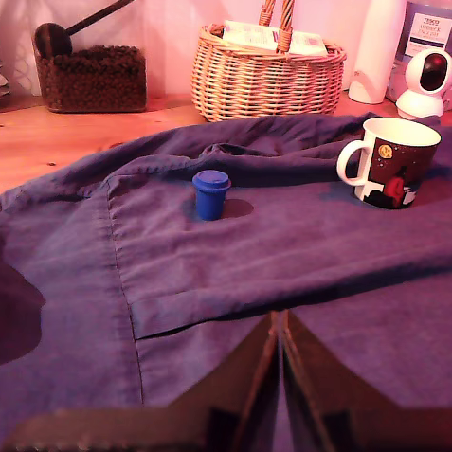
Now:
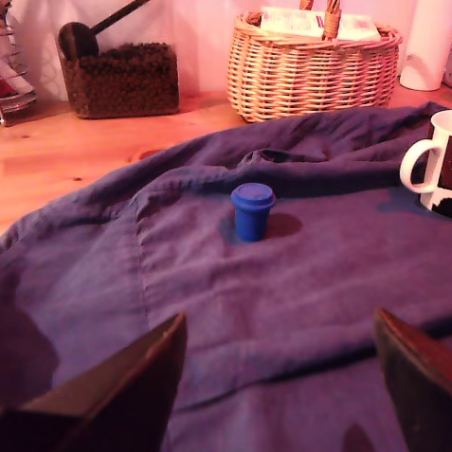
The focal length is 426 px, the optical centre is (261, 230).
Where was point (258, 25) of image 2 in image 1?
[220, 36]
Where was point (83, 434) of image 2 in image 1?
on the gripper
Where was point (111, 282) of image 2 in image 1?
[87, 246]
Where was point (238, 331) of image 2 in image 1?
[195, 283]
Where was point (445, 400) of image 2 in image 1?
on the gripper
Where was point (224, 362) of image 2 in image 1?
[183, 304]
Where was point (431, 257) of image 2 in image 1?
[358, 235]
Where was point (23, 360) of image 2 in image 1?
[13, 300]
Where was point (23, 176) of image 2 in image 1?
[0, 159]
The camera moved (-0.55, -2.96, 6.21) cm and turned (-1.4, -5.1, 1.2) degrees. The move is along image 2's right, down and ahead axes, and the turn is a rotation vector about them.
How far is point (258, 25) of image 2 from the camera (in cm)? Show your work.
Same point in image 1: (220, 36)
Lens distortion: small
Without the rotation = (220, 36) rotated by (1.4, 5.1, -1.2) degrees = (254, 25)
Shift in x = 254 - 258 = -4 px, too small to triangulate
Estimated depth ~ 57.6 cm
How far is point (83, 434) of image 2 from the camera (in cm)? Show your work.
Same point in image 1: it moves with the camera, so can't triangulate
Estimated depth ~ 7.3 cm
